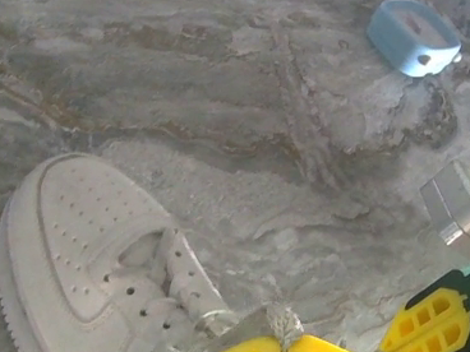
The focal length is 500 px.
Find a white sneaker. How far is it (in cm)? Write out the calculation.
Position in the image: (104, 285)
Edges: (9, 327), (176, 225)
Size in the image = √((176 − 9)² + (327 − 225)²) = 196 px
Physical size ≈ 10.3 cm
Depth = focal length × physical size / size in the image = 500 × 10.3 / 196 = 26.3 cm
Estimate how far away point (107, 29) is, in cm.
41.2
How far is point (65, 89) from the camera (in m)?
0.366
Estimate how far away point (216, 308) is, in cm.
24.5
